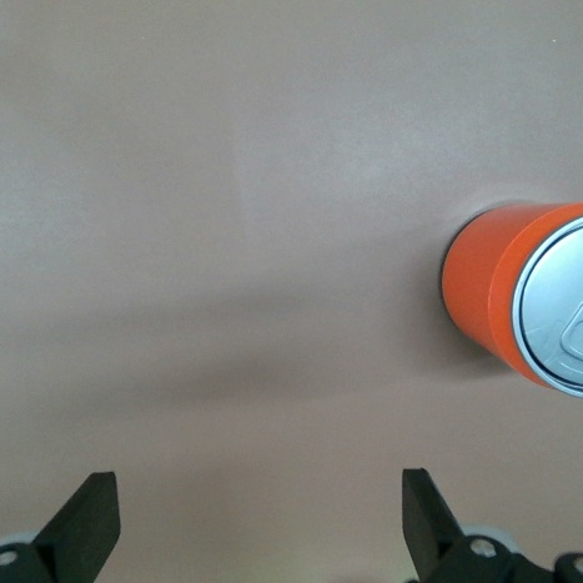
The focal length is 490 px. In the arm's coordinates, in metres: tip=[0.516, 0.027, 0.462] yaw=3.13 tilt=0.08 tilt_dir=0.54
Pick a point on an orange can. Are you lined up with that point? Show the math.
Orange can: at (571, 290)
Where the gripper would land: (306, 289)
Offset right in the picture ≈ 0.235 m
Offset up in the picture ≈ 0.026 m
Picture right, in the arm's axes = (cos(yaw), sin(yaw)) = (cos(3.13), sin(3.13)) = (-1.000, 0.012)
Picture up, in the arm's axes = (-sin(yaw), cos(yaw)) = (-0.012, -1.000)
Move = offset right × picture right + offset up × picture up = 0.235 × (-1.000, 0.012) + 0.026 × (-0.012, -1.000) = (-0.235, -0.023) m
Goal = tip + move = (0.516, 0.027) + (-0.235, -0.023) = (0.281, 0.004) m
Distance to move = √((-0.235)² + (-0.023)²) = 0.236 m
Lined up (within 0.02 m)? 0.236 ≥ 0.02, so no
